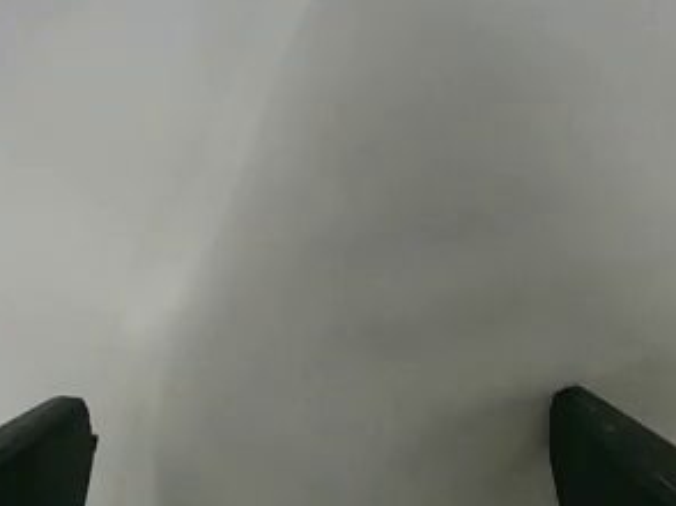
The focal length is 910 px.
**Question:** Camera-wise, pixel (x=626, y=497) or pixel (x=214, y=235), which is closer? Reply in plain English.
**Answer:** When pixel (x=626, y=497) and pixel (x=214, y=235) are compared by distance to the camera, the closer is pixel (x=626, y=497).

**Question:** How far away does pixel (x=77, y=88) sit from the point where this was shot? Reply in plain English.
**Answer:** The depth of pixel (x=77, y=88) is 8.2 inches.

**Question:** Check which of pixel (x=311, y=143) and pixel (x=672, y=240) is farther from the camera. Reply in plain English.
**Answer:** Comparing pixel (x=311, y=143) with pixel (x=672, y=240), the object at greater depth is pixel (x=311, y=143).

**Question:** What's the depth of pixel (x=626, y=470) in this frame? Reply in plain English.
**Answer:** From the lens, pixel (x=626, y=470) is about 4.2 inches away.

